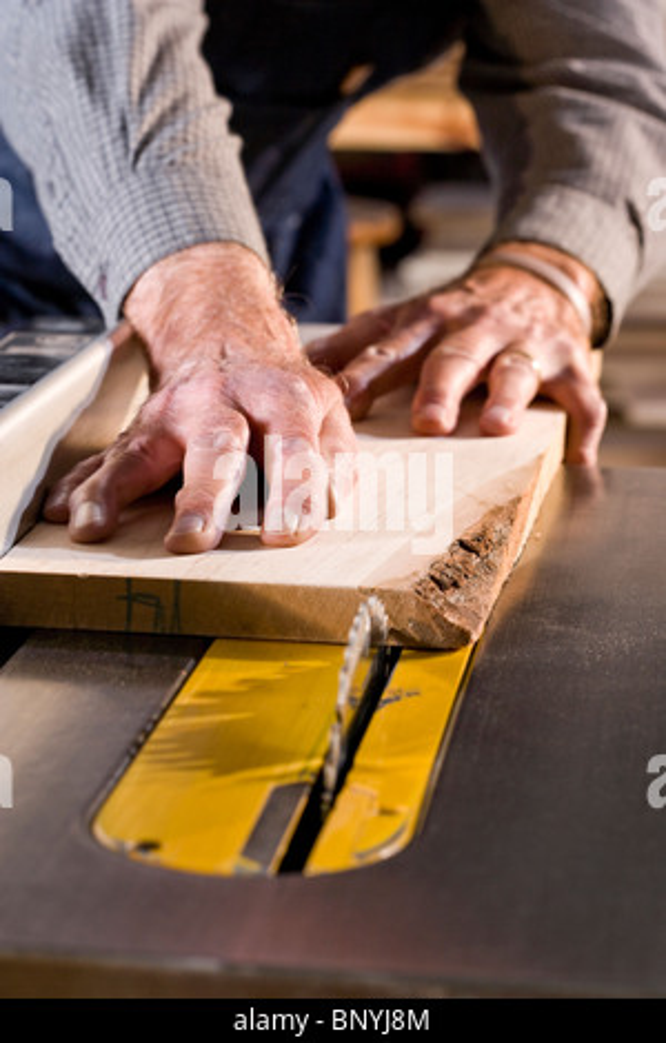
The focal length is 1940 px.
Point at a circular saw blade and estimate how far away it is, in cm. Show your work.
Location: (351, 689)
Opposite edges: (325, 806), (374, 598)
Size in pixels = √((374 − 325)² + (806 − 598)²) = 214 px
Real size ≈ 10.0 cm
Depth = focal length × real size / size in pixels = 1940 × 10.0 / 214 = 90.7 cm
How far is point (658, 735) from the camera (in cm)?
87.5
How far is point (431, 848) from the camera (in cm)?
80.8
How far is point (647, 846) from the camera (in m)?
0.807
